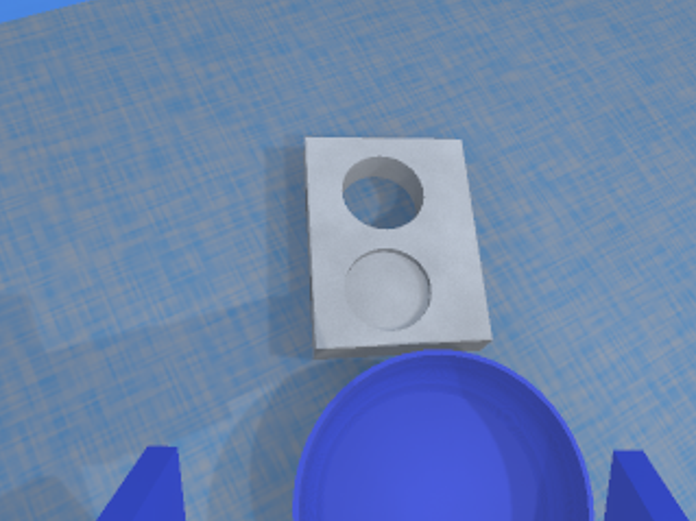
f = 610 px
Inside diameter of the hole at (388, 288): 3 cm
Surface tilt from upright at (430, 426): 90 deg
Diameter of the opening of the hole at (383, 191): 3 cm
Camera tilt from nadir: 23 deg
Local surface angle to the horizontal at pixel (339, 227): 0 deg
